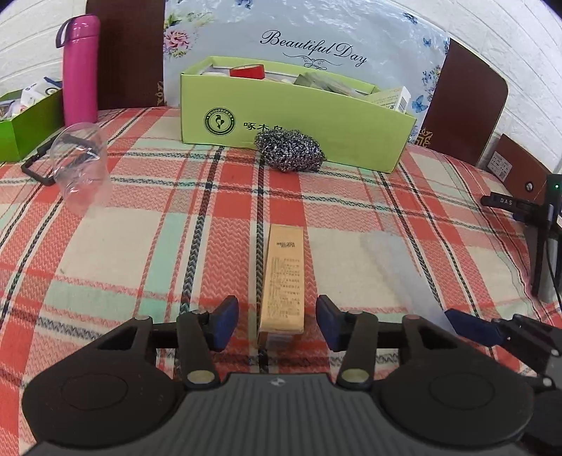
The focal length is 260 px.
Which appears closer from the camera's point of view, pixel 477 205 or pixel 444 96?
pixel 477 205

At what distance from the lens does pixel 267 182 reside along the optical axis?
26.3 centimetres

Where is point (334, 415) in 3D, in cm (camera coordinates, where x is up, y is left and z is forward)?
(-3.9, -1.3, 4.7)

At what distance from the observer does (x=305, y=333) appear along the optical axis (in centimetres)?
16.2

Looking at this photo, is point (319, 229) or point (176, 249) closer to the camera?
point (176, 249)

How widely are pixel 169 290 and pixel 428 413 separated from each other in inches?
6.48

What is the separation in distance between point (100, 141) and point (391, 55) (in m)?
0.468

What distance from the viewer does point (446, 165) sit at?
1.326ft

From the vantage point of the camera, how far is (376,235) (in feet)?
0.781

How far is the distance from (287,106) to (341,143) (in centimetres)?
8.0

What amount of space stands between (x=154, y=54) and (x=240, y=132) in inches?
9.42

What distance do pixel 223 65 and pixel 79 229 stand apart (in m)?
0.326

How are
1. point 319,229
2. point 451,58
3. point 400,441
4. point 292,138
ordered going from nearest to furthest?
point 400,441 < point 319,229 < point 292,138 < point 451,58

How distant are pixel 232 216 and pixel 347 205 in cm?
11.9

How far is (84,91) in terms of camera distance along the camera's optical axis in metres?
0.278

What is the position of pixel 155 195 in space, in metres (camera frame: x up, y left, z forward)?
(0.039, 0.114, 0.223)

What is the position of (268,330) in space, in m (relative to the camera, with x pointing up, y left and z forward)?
(-0.047, 0.004, 0.125)

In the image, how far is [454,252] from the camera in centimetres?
24.5

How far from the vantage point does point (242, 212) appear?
22.9 centimetres

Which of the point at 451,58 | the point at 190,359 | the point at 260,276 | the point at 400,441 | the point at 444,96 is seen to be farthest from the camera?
the point at 444,96

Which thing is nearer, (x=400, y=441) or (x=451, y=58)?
(x=400, y=441)

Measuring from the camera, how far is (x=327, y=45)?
32.6 centimetres

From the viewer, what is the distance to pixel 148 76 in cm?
34.2
